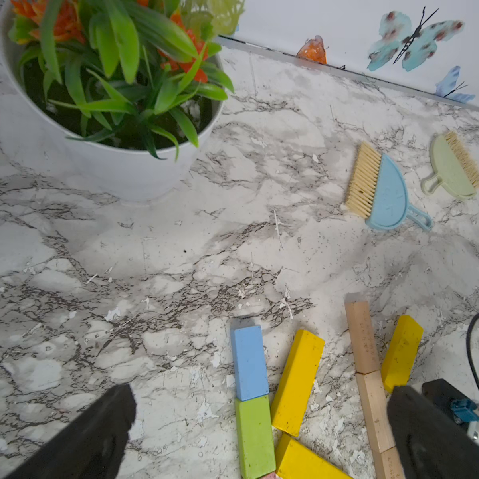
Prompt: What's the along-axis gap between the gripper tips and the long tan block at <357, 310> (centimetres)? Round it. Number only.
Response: 19

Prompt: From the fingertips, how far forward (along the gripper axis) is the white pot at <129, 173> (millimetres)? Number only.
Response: 122

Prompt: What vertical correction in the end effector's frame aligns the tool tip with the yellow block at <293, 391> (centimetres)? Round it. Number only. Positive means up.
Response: -15

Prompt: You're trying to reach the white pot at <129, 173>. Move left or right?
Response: left

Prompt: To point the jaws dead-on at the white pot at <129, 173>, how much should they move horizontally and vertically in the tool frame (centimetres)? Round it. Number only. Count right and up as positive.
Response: [-9, 5]

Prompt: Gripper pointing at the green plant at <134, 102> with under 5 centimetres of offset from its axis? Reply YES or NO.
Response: NO

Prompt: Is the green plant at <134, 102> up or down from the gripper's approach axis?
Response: up

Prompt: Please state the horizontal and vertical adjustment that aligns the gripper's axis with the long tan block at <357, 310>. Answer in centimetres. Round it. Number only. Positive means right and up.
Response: [12, -12]

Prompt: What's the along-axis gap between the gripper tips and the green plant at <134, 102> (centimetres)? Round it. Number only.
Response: 9

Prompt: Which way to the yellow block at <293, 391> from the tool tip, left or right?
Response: right

